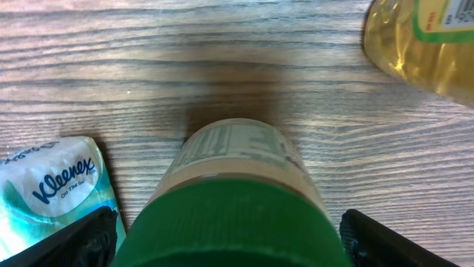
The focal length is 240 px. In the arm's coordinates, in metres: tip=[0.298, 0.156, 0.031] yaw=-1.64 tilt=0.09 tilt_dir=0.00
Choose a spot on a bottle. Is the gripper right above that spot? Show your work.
Bottle: pixel (418, 39)
Spot straight below the gripper: (235, 172)
Gap right in the picture ~ 0.057 m
Gap up in the picture ~ 0.067 m
Picture right, in the arm's axes = (cos(yaw), sin(yaw)) = (cos(-1.64), sin(-1.64)) = (-0.069, -0.998)
Picture up, in the arm's axes = (-sin(yaw), cos(yaw)) = (0.998, -0.069)
Move = gap right * picture right + gap up * picture up = 0.057 * (-0.069, -0.998) + 0.067 * (0.998, -0.069) = (0.063, -0.062) m
Target = tip + move = (0.298, 0.156) + (0.063, -0.062) = (0.361, 0.094) m
Length of the move = sqrt(0.063**2 + (-0.062)**2) = 0.088 m
Lined up (within 0.02 m)? 0.088 >= 0.02, so no
